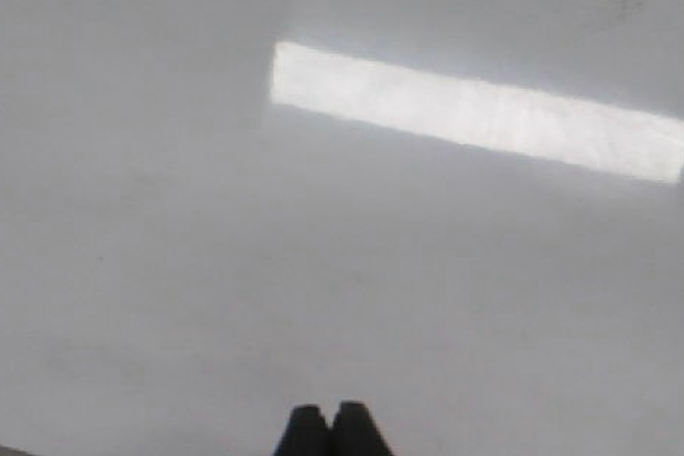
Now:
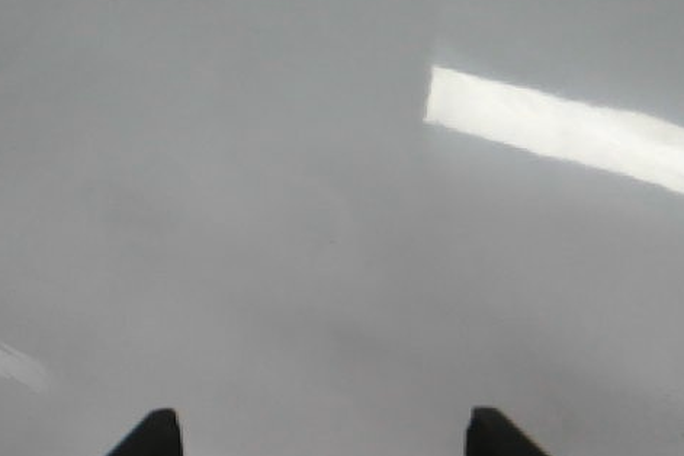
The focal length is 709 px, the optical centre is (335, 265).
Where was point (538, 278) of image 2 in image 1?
out of view
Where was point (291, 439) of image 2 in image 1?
[54, 111]
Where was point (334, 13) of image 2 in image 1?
out of view
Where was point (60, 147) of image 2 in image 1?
out of view
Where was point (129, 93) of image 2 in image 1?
out of view
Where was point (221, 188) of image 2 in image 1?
out of view
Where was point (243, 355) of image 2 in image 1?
out of view
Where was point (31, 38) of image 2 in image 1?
out of view
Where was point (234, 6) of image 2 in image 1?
out of view
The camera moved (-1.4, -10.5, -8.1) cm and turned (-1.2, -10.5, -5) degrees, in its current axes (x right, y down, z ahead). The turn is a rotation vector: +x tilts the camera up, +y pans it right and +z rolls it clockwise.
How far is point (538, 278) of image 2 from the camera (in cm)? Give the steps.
Match in image 1: out of view, so can't triangulate
Depth ~ 25.0 cm
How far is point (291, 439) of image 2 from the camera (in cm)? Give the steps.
Match in image 1: (54, 111)
Lens distortion: small
Without the rotation = (54, 111) rotated by (1.2, 10.5, 5) degrees = (209, 86)
Parallax in y = 86 - 439 = -353 px
Pixels from centre = 86 - 265 = -179 px
Depth = (focal length * move down - pixels from centre * move ahead) / parallax = (709 * (-10.5) - (-179) * (-8.1)) / (-353) = (-7444.5 - 1449.9) / (-353) = -8894.4 / (-353) = 25.2 cm
